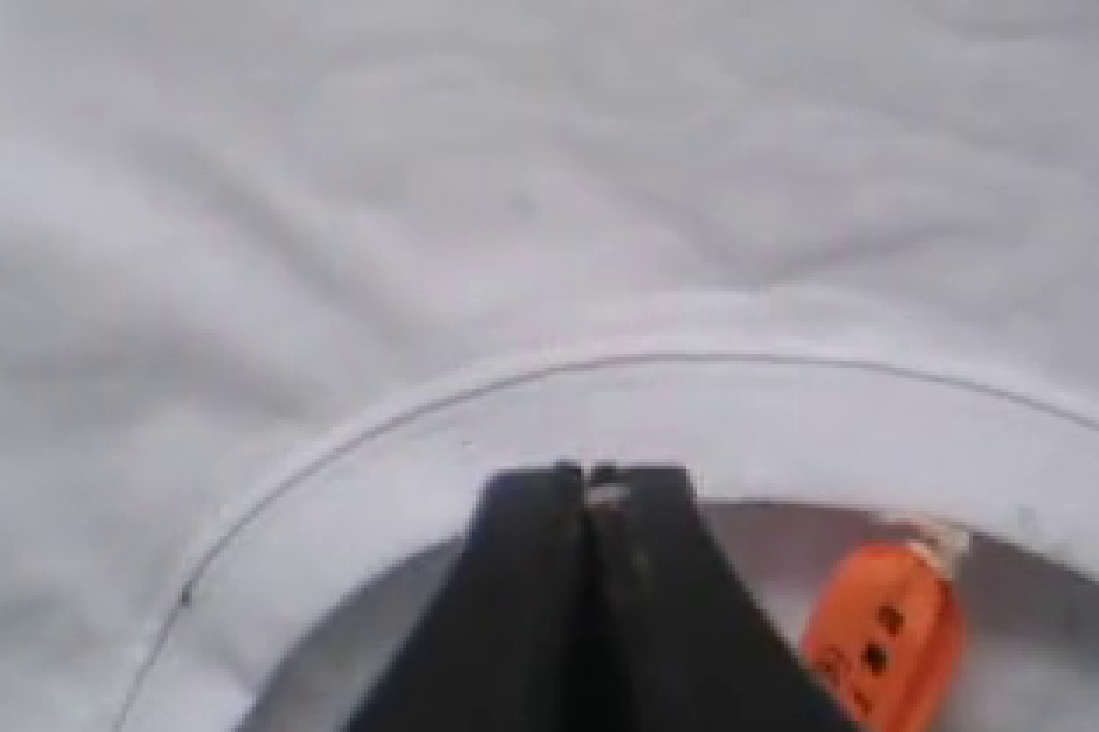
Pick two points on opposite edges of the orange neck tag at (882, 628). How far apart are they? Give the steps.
Physical size ≈ 1.8 cm
Opposite edges: (820, 598), (958, 664)
Size in the image = √((958 − 820)² + (664 − 598)²) = 153 px
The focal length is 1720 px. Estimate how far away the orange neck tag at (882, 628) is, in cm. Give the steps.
Distance from the camera = focal length × physical size / size in the image = 1720 × 1.8 / 153 = 20.2 cm
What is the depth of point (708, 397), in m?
0.219
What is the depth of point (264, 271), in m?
0.237
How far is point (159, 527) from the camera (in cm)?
24.6
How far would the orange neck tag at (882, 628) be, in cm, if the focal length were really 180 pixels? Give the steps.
Distance from the camera = focal length × physical size / size in the image = 180 × 1.8 / 153 = 2.1 cm
